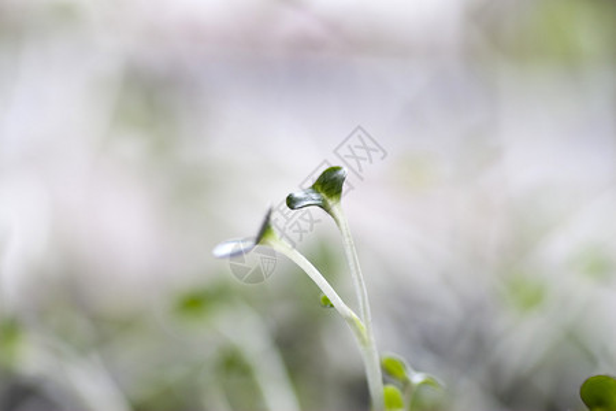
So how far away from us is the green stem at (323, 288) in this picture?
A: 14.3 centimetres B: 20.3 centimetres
A: 14.3 centimetres
